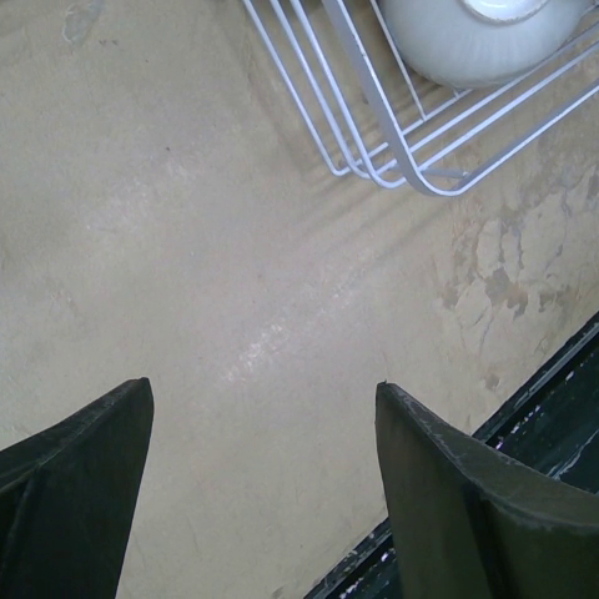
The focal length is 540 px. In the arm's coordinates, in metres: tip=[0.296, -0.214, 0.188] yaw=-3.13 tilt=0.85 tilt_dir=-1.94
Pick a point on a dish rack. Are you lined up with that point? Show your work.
Dish rack: at (393, 125)
Where the gripper would land, going straight down: (157, 323)
Gap right in the image ≈ 0.083 m
Gap up in the image ≈ 0.095 m
Image right, in the arm's axes = (cos(yaw), sin(yaw)) = (cos(-3.13), sin(-3.13)) = (-1.000, -0.012)
Image up, in the arm's axes = (-sin(yaw), cos(yaw)) = (0.012, -1.000)
Move = gap right × image right + gap up × image up = 0.083 × (-1.000, -0.012) + 0.095 × (0.012, -1.000) = (-0.082, -0.096) m
New position = tip + move = (0.296, -0.214) + (-0.082, -0.096) = (0.214, -0.310) m
Length of the move = √((-0.082)² + (-0.096)²) = 0.126 m
Lined up (within 0.02 m)? 0.126 ≥ 0.02, so no
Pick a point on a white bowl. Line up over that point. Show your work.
White bowl: at (471, 43)
Where the gripper would land, going straight down: (157, 323)
Gap right in the image ≈ 0.152 m
Gap up in the image ≈ 0.152 m
Image right, in the arm's axes = (cos(yaw), sin(yaw)) = (cos(-3.13), sin(-3.13)) = (-1.000, -0.012)
Image up, in the arm's axes = (-sin(yaw), cos(yaw)) = (0.012, -1.000)
Move = gap right × image right + gap up × image up = 0.152 × (-1.000, -0.012) + 0.152 × (0.012, -1.000) = (-0.150, -0.154) m
New position = tip + move = (0.296, -0.214) + (-0.150, -0.154) = (0.146, -0.368) m
Length of the move = √((-0.150)² + (-0.154)²) = 0.215 m
Lined up before the move (within 0.02 m)? 0.215 ≥ 0.02, so no
